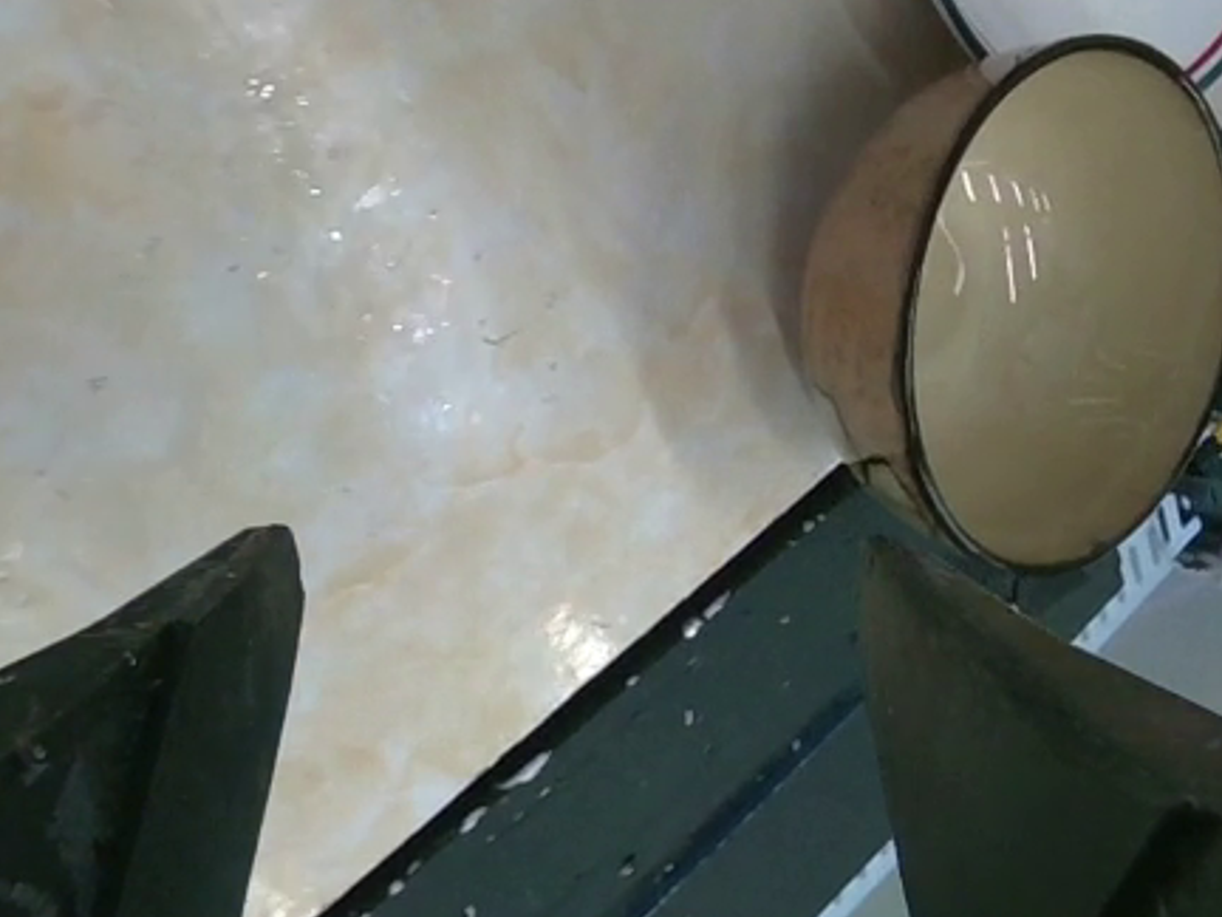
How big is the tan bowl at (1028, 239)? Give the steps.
Actual size ≈ 12.6 cm
Opposite edges: (914, 520), (1149, 49)
Size in the image = √((1149 - 914)² + (520 - 49)²) = 526 px
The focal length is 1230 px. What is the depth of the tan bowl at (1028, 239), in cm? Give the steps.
Depth = focal length · actual size / size in the image = 1230 · 12.6 / 526 = 29.5 cm
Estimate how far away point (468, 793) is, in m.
0.304
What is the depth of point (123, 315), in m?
0.236
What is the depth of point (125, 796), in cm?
9.3
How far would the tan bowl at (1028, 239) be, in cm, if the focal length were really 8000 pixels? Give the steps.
Depth = focal length · actual size / size in the image = 8000 · 12.6 / 526 = 191.6 cm
